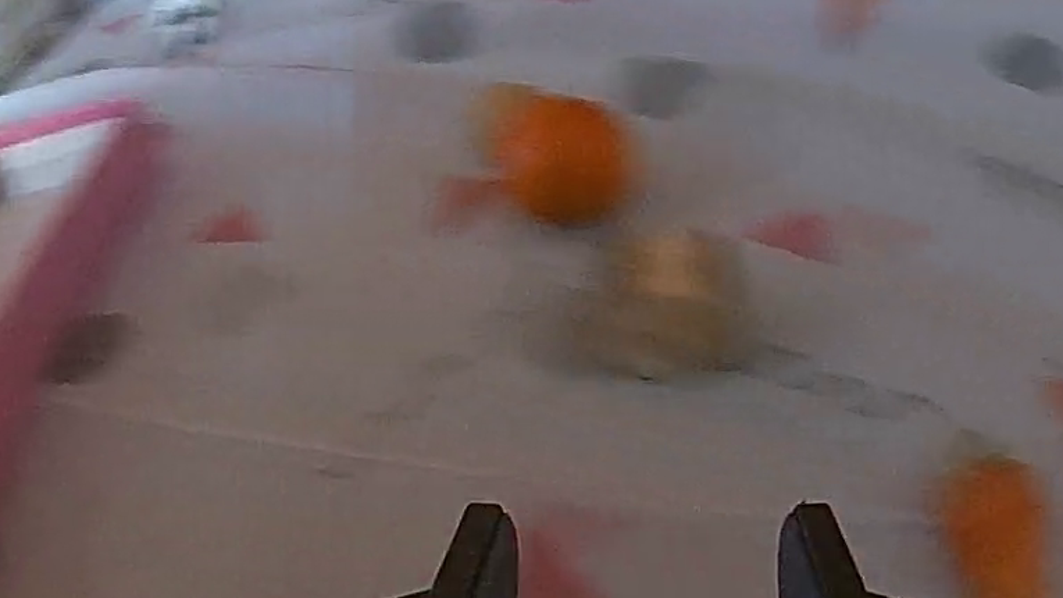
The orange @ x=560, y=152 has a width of 4.1 centimeters.
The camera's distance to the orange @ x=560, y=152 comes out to 23.5 centimeters.
